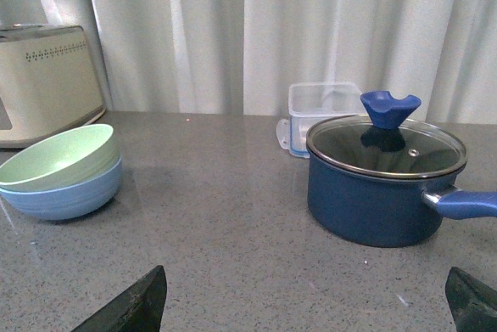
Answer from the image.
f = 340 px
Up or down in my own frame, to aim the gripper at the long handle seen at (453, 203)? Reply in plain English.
The gripper should go down.

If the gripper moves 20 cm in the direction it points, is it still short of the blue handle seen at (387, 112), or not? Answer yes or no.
Yes

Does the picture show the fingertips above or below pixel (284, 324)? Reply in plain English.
In the picture, the fingertips are above pixel (284, 324).

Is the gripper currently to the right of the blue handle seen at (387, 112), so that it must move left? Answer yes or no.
No

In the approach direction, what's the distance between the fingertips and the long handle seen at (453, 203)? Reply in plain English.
About 16.9 cm, forward only.

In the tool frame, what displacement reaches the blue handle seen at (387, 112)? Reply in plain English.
Shift 10.5 cm to the right, 2.3 cm down and 25.7 cm forward.

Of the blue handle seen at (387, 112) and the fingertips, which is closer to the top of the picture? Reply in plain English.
The blue handle seen at (387, 112) is nearer the top of the picture than the fingertips.

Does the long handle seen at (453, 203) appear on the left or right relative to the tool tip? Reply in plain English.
For the long handle seen at (453, 203), it's right.

